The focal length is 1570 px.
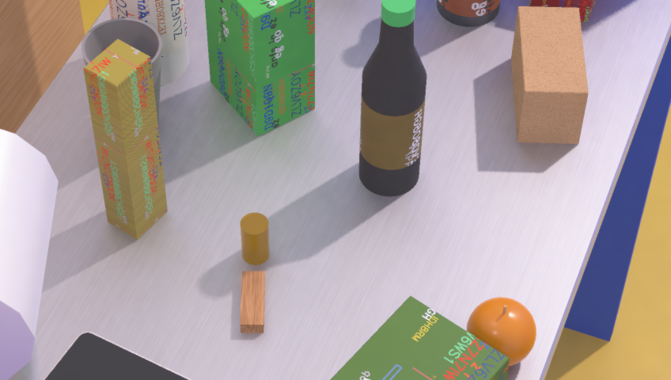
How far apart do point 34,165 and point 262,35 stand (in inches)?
22.10

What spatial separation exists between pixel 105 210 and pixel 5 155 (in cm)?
58.8

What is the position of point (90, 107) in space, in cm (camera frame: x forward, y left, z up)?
(138.7, 21.7, 7.3)

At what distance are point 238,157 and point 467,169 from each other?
22.8 cm

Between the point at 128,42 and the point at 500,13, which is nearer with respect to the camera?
the point at 128,42

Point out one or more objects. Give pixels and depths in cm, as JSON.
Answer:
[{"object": "block", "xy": [252, 302], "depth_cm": 143.6}, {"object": "bottle", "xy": [392, 105], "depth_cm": 143.8}]

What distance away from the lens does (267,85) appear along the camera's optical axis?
60.63 inches

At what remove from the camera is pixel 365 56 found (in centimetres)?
166.2

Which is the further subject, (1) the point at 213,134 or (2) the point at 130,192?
(1) the point at 213,134

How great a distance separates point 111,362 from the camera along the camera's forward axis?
4.582ft

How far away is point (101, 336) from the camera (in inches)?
56.10

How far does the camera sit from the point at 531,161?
61.73 inches

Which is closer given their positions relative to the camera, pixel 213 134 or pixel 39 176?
pixel 39 176

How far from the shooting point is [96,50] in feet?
5.055

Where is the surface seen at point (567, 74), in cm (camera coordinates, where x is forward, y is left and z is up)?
(154.3, -22.8, 11.4)

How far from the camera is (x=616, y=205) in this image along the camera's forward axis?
2121 mm

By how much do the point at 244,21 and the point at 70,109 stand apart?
23.7 centimetres

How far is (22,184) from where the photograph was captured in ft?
3.066
